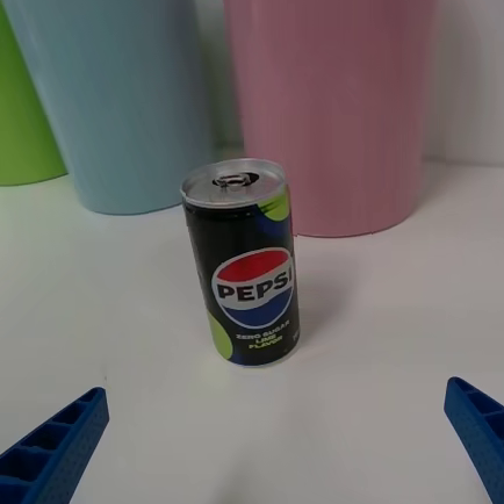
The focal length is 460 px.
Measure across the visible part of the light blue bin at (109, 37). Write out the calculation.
True size ≈ 14.1 cm
Edge pixels: (32, 76), (199, 56)
Size in the image = √((199 − 32)² + (76 − 56)²) = 168 px
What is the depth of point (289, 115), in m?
0.315
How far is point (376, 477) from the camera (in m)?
0.195
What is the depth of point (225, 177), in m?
0.227
